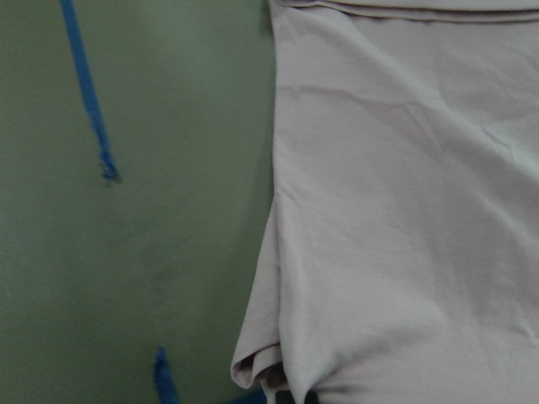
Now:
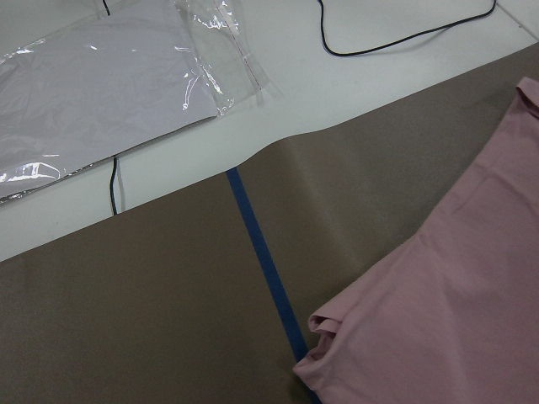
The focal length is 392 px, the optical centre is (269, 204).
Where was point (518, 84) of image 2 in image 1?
out of view
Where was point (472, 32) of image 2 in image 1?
out of view
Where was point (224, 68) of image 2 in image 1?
out of view
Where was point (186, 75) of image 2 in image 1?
out of view
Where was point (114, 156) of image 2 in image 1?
out of view
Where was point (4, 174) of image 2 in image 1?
out of view
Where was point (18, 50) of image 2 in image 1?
out of view
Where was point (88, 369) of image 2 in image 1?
out of view
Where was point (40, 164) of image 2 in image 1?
out of view
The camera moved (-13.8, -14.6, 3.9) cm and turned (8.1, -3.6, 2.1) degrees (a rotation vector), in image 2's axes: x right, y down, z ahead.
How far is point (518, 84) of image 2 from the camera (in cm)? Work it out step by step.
Match in image 1: out of view, so can't triangulate
Depth by eye ≈ 33.4 cm
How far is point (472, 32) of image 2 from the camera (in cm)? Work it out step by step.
Match in image 1: out of view, so can't triangulate
Depth by eye ≈ 51.2 cm
